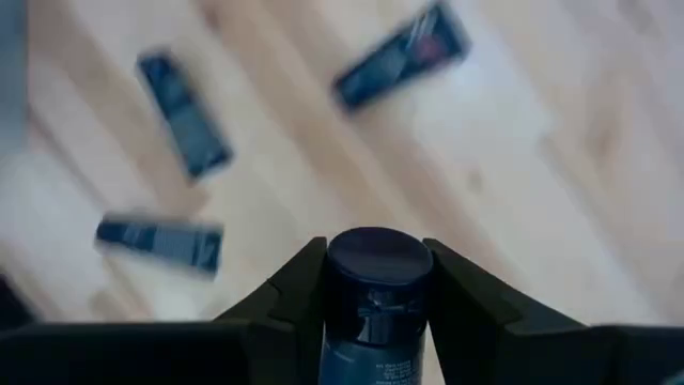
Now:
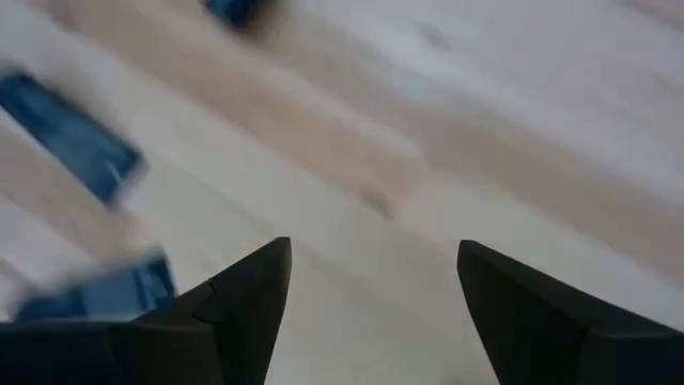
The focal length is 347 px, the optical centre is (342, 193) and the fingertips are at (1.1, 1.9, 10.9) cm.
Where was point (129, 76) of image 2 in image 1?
[246, 93]
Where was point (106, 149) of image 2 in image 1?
[210, 141]
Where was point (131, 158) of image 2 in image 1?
[224, 155]
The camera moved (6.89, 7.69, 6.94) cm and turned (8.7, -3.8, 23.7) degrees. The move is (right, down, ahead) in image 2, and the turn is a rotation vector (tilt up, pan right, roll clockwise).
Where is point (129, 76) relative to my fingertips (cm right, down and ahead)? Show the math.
In image 1: (246, 93)
Lens distortion: small
Corrected for the turn = (246, 93) rotated by (-8.7, 3.8, -23.7) degrees = (252, 188)
Parallax in x = 252 − 129 = 123 px
Pixels from centre = 252 − 342 = -90 px
Depth = (focal length × move right − pixels from centre × move ahead) ÷ parallax = (347 × 6.89 − (-90) × 6.94) ÷ 123 = (2390.83 − (-624.6)) ÷ 123 = 3015.43 ÷ 123 = 24.5 cm
Right of the camera = (x − centre x) × depth ÷ focal length = (129 − 342) × 24.5 ÷ 347 = -15.0 cm
Down from the camera = (y − centre y) × depth ÷ focal length = (76 − 193) × 24.5 ÷ 347 = -8.3 cm
Offset = (right, down, depth) − fingertips = (-15.0, -8.3, 24.5) − (1.1, 1.9, 10.9) = (-16.1, -10.2, 13.6) cm
If I closed now, would that point be between the fingertips? no
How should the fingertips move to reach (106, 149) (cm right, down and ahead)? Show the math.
In image 1: (210, 141)
Lens distortion: small
Corrected for the turn = (210, 141) rotated by (-8.7, 3.8, -23.7) degrees = (236, 245)
Parallax in x = 236 − 106 = 130 px
Pixels from centre = 236 − 342 = -106 px
Depth = (focal length × move right − pixels from centre × move ahead) ÷ parallax = (347 × 6.89 − (-106) × 6.94) ÷ 130 = (2390.83 − (-735.64)) ÷ 130 = 3126.47 ÷ 130 = 24.0 cm
Right of the camera ≈ -16.5 cm
Down from the camera ≈ -3.1 cm
Offset = (right, down, depth) − fingertips = (-16.5, -3.1, 24.0) − (1.1, 1.9, 10.9) = (-17.6, -5.0, 13.1) cm
If I closed now, would that point be between the fingertips? no
